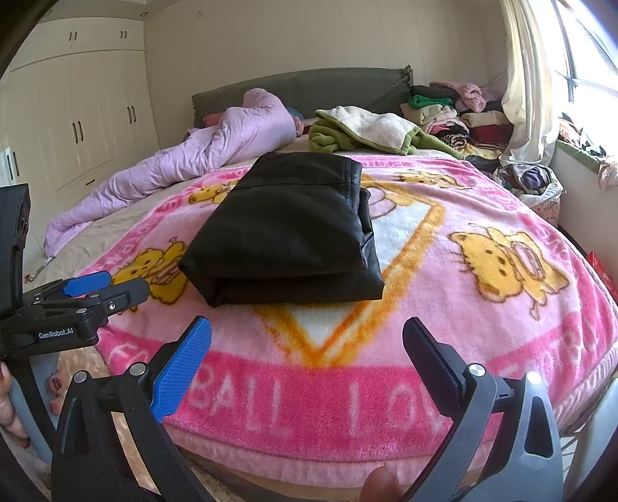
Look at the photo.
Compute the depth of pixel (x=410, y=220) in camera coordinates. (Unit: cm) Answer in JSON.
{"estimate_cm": 38.3}
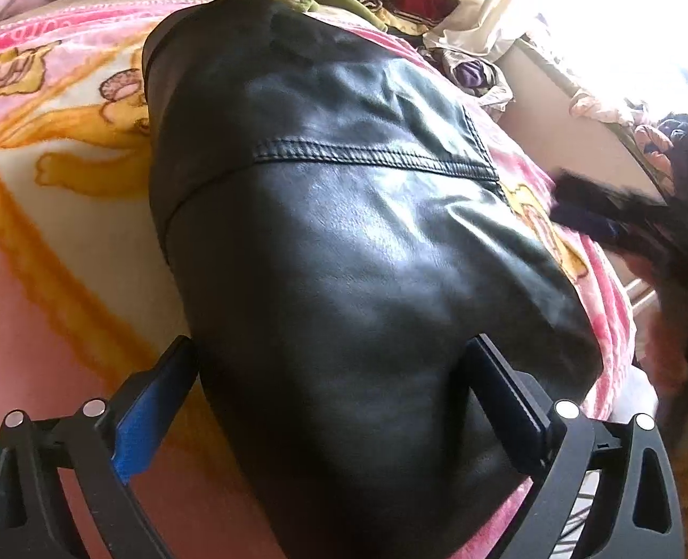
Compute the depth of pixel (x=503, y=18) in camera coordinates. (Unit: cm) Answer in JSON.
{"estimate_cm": 116.2}
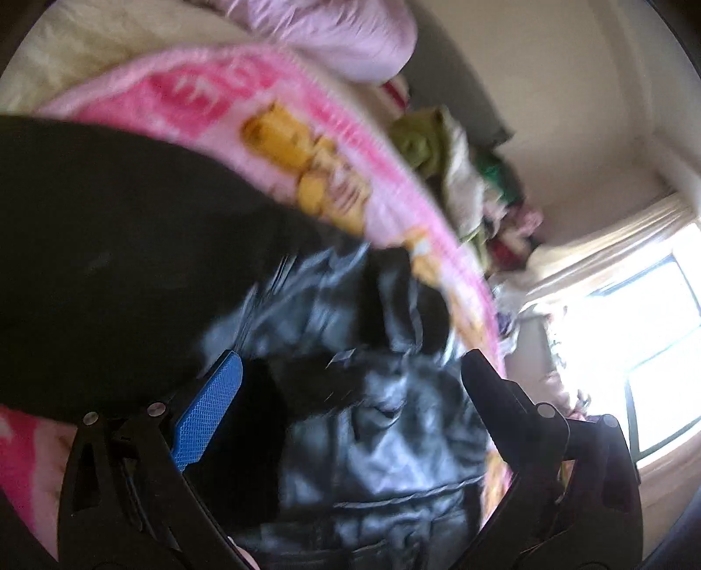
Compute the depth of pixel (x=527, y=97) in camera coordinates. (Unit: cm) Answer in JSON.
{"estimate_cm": 140.2}
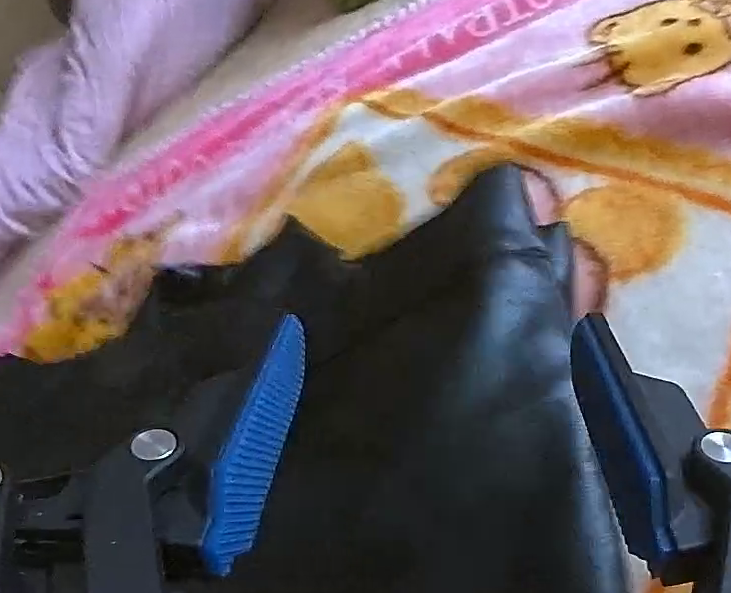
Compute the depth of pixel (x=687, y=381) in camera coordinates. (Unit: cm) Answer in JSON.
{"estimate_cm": 20.8}
